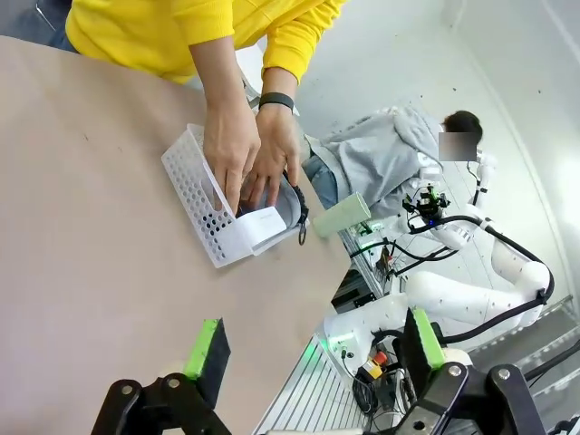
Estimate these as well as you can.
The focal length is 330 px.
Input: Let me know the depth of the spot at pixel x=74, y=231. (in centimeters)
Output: It's 28.9cm away.
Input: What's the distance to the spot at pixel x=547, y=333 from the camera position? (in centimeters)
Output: 258.6cm from the camera.
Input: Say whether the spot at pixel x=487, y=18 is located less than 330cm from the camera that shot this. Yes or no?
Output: Yes
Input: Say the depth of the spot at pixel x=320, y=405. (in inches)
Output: I'd estimate 30.5in.
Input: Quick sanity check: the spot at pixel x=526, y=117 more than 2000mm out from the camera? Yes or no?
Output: Yes
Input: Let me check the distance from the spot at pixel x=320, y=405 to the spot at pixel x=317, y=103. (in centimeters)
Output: Close to 331.7cm.
